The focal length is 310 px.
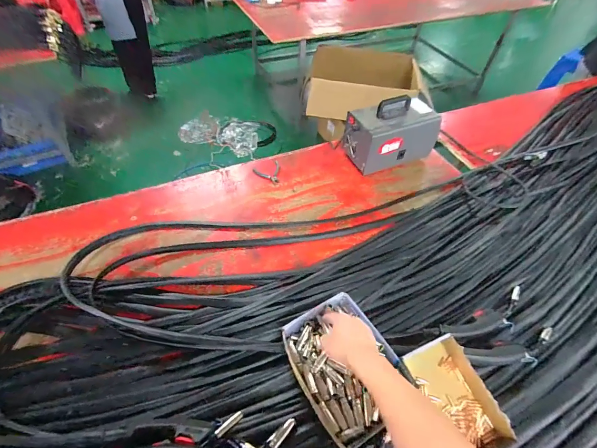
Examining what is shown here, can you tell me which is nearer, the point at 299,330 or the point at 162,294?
the point at 299,330

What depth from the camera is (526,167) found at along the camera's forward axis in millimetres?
1128

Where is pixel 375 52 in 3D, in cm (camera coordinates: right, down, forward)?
(59.3, -132.3, 240.7)

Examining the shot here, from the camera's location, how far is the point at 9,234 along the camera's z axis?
87.5cm

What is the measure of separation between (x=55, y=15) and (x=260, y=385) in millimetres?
2397

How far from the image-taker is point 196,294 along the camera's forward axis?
2.639ft

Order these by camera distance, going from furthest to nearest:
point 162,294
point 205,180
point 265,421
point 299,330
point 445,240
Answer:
1. point 205,180
2. point 445,240
3. point 162,294
4. point 299,330
5. point 265,421

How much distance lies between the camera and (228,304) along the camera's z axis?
78.4 centimetres

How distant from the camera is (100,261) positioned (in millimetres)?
826

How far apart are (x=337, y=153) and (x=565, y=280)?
776mm

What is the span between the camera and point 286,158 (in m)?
1.123

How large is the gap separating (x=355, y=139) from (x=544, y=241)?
2.143 ft

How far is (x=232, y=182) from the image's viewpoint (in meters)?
1.063

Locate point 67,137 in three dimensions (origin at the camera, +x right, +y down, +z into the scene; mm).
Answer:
(-1604, -600, 2154)

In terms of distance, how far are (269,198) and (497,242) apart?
707 mm

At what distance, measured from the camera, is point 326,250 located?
0.917 meters

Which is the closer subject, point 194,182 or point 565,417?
point 565,417

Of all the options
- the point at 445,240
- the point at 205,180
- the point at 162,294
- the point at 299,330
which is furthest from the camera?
the point at 205,180

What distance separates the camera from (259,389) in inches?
25.90

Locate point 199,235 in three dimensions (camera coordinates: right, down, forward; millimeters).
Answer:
(-290, 35, 914)

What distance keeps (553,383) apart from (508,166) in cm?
76.2

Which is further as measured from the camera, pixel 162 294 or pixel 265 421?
pixel 162 294

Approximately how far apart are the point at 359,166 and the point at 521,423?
795 mm
